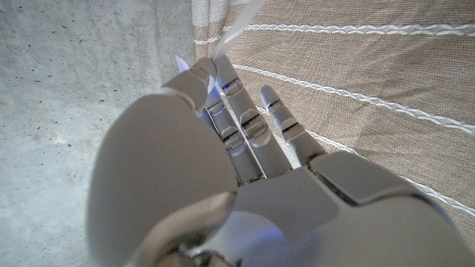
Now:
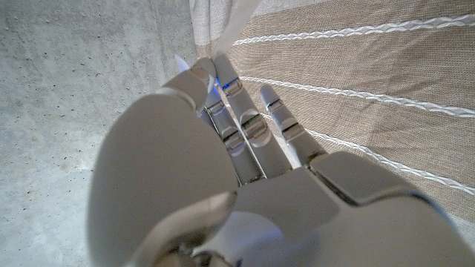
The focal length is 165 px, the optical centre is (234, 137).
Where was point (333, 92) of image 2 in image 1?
[328, 90]
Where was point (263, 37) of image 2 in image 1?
[264, 25]
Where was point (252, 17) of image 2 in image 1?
[255, 2]
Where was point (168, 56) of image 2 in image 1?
[162, 33]
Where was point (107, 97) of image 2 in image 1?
[91, 68]
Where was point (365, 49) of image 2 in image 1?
[364, 49]
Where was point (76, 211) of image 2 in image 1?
[48, 186]
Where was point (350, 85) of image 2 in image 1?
[345, 85]
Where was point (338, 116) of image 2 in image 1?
[330, 115]
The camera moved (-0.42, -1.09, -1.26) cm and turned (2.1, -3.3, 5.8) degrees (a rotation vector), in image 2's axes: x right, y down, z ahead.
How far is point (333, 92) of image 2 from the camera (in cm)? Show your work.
Match in image 1: (328, 90)
Lens distortion: small
Corrected for the turn = (328, 90) rotated by (-2.1, 3.3, -5.8) degrees = (335, 85)
Disparity in y = 85 - 92 = -7 px, too small to triangulate
Depth by eye: about 37.6 cm
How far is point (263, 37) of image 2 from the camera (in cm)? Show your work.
Match in image 1: (264, 25)
Lens distortion: small, but non-square pixels can throw off triangulation
Depth by eye: about 46.9 cm
